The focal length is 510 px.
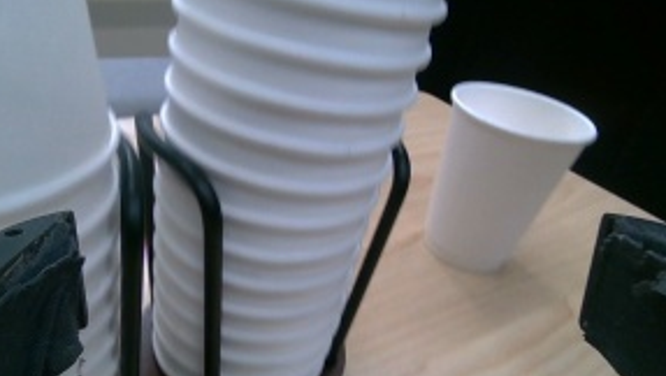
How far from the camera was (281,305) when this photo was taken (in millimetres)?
186

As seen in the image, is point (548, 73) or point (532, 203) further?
point (548, 73)

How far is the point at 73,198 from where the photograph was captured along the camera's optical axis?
0.120m

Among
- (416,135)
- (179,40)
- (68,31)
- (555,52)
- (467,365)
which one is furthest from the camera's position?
(555,52)

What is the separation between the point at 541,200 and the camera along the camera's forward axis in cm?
33.4

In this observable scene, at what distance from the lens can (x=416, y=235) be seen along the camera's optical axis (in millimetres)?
387

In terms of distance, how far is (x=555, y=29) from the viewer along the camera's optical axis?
1241 millimetres

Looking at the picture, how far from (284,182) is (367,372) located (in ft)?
0.491

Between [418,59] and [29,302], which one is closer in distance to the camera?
[29,302]

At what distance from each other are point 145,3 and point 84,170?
157.0cm

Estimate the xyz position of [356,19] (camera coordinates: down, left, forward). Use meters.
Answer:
(-0.044, -0.006, 0.137)

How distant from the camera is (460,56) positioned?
4.979 feet

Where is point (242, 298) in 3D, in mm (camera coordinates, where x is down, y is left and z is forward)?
(41, 33, 181)

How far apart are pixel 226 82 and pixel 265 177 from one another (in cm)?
3.1

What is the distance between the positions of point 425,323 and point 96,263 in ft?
0.715

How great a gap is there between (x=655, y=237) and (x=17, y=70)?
0.120m

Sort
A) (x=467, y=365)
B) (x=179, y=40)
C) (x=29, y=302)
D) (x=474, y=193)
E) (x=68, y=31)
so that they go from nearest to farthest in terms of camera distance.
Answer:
(x=29, y=302), (x=68, y=31), (x=179, y=40), (x=467, y=365), (x=474, y=193)

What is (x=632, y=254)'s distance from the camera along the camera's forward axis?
0.273 ft

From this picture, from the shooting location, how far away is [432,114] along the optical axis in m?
0.625

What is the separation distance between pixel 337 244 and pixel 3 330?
0.131 meters

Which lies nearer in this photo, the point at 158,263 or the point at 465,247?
the point at 158,263

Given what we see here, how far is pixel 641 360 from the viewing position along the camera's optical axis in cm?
8.2

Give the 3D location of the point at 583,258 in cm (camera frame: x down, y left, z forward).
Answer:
(5.5, -19.2, 40.6)
